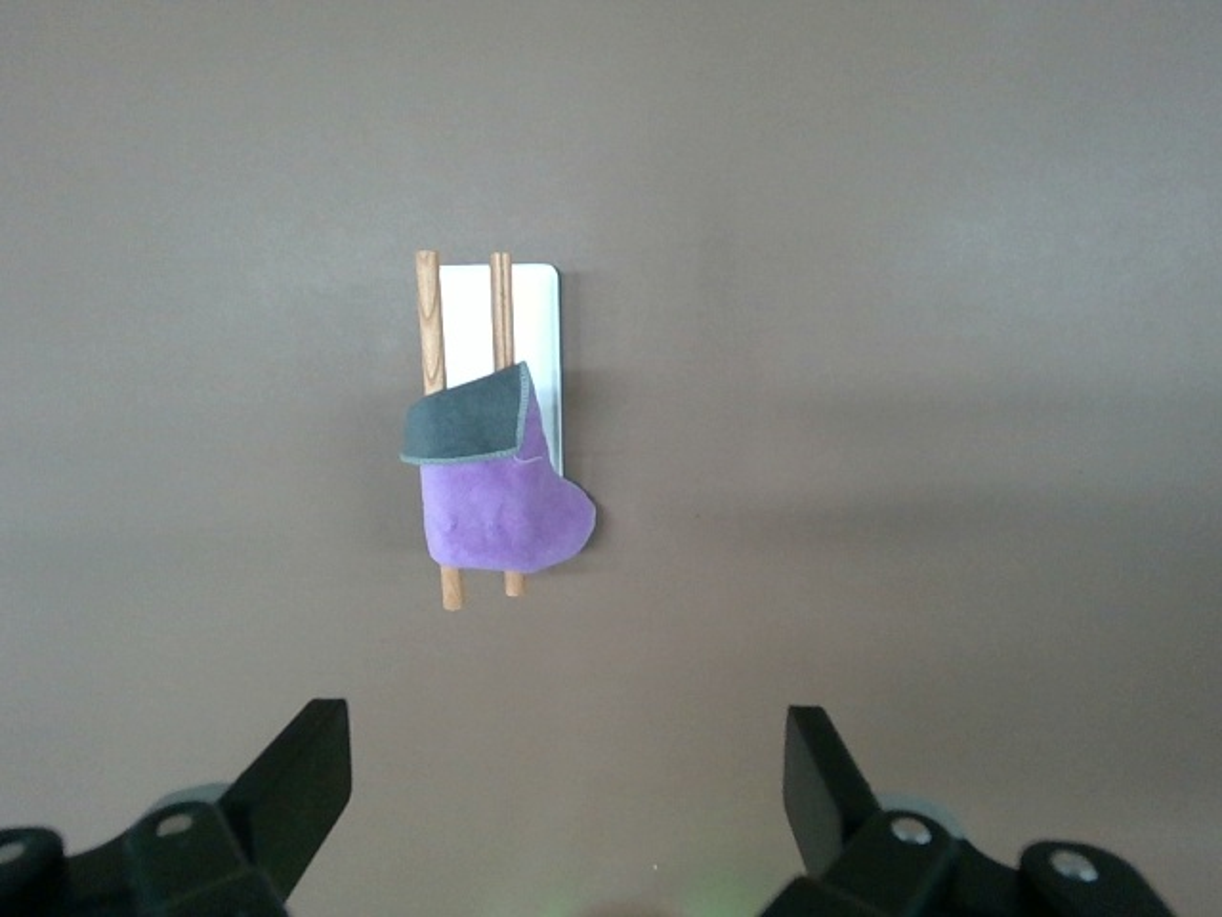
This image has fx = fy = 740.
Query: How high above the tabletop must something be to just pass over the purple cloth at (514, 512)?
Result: approximately 5.0 inches
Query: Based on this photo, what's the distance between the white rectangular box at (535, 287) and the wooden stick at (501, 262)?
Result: approximately 3.8 inches
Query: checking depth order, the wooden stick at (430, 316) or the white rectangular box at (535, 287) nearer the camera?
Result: the wooden stick
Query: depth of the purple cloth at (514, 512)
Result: approximately 20.0 inches
